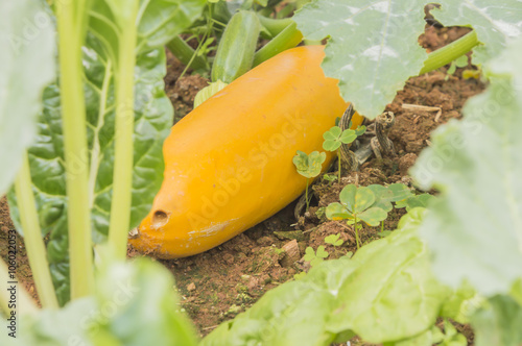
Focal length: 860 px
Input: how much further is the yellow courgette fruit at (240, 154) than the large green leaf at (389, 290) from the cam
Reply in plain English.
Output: The gap is 0.308 meters.
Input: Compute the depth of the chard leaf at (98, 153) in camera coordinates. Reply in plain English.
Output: Its depth is about 0.705 meters.
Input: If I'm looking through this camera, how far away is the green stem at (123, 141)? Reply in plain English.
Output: Roughly 0.641 meters from the viewpoint.
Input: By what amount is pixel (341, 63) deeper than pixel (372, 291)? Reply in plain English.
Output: Pixel (341, 63) sits 0.214 meters further back.
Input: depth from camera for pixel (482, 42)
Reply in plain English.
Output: I'd estimate 0.837 meters.
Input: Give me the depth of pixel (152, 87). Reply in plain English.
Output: 0.701 meters.
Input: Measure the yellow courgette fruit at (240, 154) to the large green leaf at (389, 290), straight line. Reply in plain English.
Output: ~0.344 meters
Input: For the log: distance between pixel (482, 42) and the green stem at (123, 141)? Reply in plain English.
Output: My estimate is 0.387 meters.
